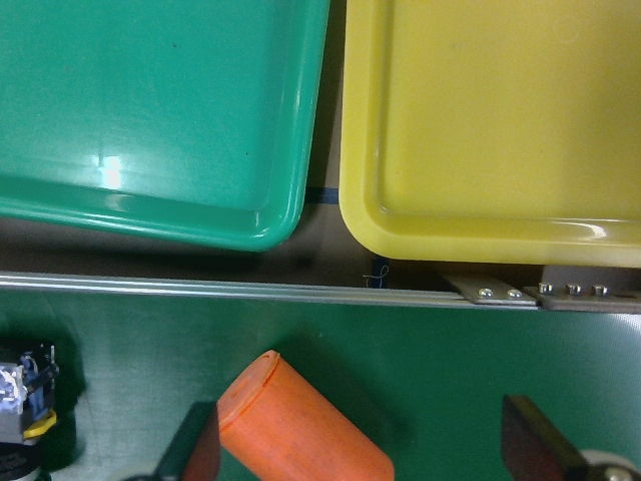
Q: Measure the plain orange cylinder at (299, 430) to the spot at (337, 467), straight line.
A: about 22 millimetres
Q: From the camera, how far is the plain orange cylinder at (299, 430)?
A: about 191 millimetres
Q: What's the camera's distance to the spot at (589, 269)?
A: about 290 millimetres
